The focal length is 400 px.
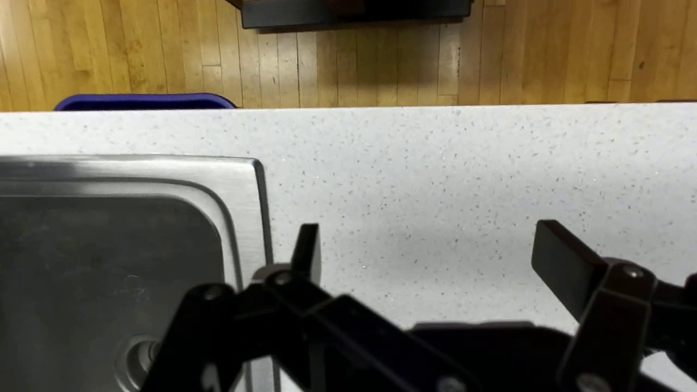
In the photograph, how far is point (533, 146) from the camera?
327 millimetres

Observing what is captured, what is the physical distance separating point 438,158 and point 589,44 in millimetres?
1001

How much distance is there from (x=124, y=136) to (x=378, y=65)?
904 millimetres

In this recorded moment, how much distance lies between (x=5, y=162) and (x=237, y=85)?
888 millimetres

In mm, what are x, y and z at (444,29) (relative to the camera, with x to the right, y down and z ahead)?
(259, -455, 1113)

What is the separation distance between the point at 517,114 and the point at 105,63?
131.9 centimetres

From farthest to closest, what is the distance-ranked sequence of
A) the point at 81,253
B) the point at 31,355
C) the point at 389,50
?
the point at 389,50 > the point at 31,355 > the point at 81,253

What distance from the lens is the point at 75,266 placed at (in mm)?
537

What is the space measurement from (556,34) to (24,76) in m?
1.606

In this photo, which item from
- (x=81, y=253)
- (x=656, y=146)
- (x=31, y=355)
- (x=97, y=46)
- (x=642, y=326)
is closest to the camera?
(x=642, y=326)

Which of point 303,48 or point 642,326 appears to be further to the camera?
point 303,48

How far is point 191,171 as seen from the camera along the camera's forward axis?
1.167 ft

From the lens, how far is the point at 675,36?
3.434 ft

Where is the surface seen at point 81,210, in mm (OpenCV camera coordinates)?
(-351, 25, 517)

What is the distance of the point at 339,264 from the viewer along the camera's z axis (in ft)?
1.198

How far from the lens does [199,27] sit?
118.2 cm

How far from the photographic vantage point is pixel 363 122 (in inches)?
13.20

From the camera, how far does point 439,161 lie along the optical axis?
33.6cm

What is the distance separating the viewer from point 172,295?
53.5cm

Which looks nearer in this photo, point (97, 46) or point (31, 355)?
point (31, 355)

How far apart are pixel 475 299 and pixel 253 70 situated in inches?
40.86

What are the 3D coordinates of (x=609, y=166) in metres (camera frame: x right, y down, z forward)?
(0.210, -0.021, 0.324)
